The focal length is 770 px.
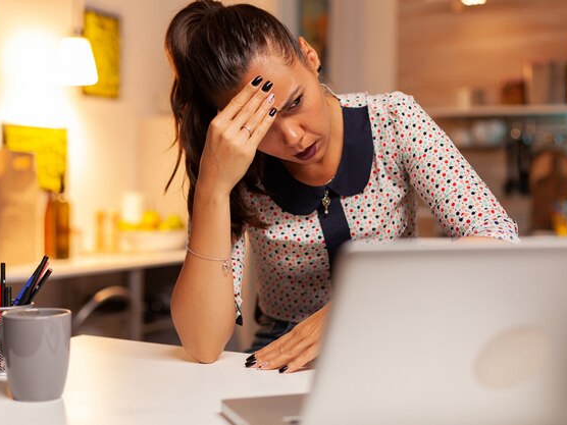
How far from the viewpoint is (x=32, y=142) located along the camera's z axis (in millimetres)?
3103

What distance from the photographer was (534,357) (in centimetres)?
56

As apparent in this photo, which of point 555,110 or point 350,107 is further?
point 555,110

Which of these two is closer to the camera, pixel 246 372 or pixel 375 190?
pixel 246 372

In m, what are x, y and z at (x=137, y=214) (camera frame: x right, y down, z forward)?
(-0.65, 0.01, 3.38)

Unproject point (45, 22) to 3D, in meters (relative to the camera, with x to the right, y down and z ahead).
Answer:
(-0.99, -0.79, 3.19)

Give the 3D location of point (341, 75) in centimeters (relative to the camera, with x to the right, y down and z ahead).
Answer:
(33, -79, 444)

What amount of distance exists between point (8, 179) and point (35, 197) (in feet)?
0.45

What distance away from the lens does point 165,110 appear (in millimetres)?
3711

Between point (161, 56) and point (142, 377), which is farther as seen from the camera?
point (161, 56)

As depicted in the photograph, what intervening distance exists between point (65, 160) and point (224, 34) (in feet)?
7.26

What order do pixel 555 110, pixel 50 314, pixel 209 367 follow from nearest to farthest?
pixel 50 314 < pixel 209 367 < pixel 555 110

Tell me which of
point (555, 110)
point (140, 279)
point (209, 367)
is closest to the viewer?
point (209, 367)

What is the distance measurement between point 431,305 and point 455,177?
0.79 m

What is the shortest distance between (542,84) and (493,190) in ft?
1.92

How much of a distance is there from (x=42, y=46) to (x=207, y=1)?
204cm

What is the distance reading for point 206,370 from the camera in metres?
1.03

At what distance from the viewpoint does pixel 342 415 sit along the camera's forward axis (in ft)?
1.87

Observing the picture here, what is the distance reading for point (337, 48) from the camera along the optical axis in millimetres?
4468

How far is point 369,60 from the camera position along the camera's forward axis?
4384 mm

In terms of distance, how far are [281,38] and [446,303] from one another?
81 centimetres

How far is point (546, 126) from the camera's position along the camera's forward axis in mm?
3878

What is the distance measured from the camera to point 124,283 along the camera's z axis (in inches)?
135
